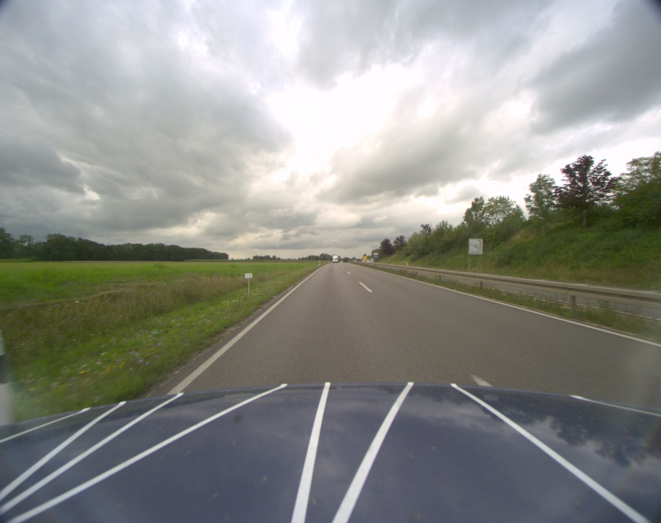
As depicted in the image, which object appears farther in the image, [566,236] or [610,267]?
[566,236]

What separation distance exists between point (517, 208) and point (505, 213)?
1.74 metres

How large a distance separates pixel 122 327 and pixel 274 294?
5408mm

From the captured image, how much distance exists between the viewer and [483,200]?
40395 millimetres

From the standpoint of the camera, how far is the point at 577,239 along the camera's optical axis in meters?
24.6

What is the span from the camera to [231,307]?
854 centimetres

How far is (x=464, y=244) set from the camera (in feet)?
137

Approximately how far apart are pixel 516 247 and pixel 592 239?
8279 millimetres

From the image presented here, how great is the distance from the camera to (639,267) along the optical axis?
16.8 meters

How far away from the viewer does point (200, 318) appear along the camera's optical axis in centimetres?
761

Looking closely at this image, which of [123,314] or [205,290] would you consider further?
[205,290]

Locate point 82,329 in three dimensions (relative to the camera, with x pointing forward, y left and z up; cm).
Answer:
(583, 594, -163)

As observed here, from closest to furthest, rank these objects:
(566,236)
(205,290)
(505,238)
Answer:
(205,290), (566,236), (505,238)

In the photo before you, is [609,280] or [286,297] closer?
[286,297]

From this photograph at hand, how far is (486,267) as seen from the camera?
31.8 m

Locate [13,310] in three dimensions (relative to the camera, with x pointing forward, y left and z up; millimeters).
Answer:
(5427, 7103, -1097)

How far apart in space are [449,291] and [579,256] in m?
19.8

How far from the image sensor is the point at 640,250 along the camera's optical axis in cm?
1821

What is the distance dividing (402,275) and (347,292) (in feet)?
35.8

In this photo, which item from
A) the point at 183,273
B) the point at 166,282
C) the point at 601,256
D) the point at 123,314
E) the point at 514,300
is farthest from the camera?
the point at 601,256

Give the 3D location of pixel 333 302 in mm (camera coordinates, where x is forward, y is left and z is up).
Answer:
(9086, -126, -1498)

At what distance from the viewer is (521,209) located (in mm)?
37219

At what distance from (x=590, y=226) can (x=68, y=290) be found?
39.9 metres
